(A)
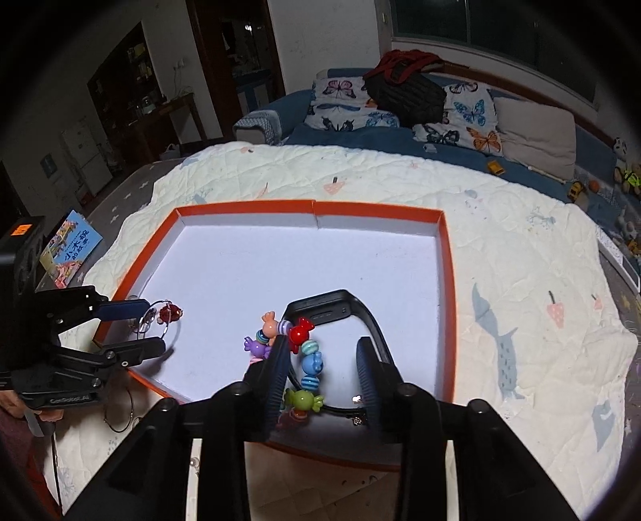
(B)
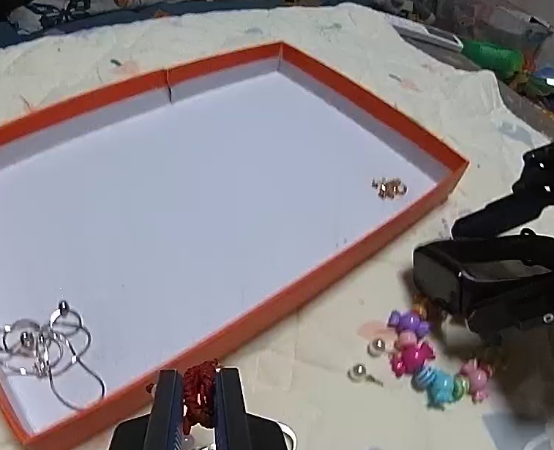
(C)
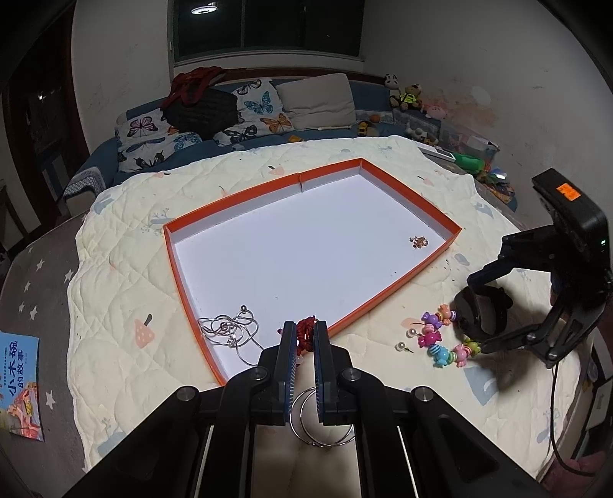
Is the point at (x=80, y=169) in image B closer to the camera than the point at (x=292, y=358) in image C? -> No.
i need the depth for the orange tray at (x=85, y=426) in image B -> 14.2 centimeters.
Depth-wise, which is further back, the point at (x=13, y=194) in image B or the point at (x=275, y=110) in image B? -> The point at (x=275, y=110) in image B.
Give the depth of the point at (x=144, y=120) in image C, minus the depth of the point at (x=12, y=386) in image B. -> 87.7 centimeters.
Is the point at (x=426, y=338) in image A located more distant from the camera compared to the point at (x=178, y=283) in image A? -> No.
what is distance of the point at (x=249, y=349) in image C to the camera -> 17.9 centimeters.
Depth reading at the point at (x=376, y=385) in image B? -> 19.5 centimeters.
